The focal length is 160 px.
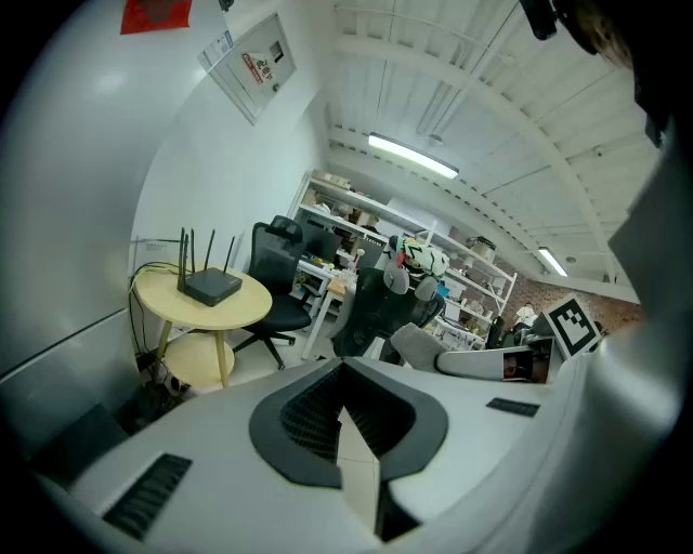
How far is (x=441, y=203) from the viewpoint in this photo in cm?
280.6

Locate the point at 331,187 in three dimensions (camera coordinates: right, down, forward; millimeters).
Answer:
(-179, -1264, 2273)

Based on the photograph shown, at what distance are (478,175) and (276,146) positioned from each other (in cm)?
290.1

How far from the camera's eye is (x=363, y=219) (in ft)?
8.485

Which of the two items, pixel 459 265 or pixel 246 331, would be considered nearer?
pixel 246 331

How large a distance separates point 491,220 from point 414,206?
1780 millimetres

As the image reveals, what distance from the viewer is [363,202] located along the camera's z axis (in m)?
2.476

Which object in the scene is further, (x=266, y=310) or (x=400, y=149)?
(x=400, y=149)

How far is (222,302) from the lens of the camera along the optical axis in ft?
1.765

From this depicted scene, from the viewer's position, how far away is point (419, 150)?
1583 millimetres

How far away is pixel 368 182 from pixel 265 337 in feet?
10.492

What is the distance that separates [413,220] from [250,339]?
2.504m

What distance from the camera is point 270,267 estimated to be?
1359 millimetres

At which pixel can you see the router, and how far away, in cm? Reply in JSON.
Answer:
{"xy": [209, 285], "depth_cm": 52.0}

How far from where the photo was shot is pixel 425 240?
2532mm

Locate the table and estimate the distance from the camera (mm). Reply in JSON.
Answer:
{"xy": [250, 307], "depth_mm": 604}

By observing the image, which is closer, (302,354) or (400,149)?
(302,354)

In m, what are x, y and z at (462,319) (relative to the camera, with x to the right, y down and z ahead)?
(2.258, 0.903, 2.643)

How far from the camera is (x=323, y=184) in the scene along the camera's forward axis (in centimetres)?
227.2
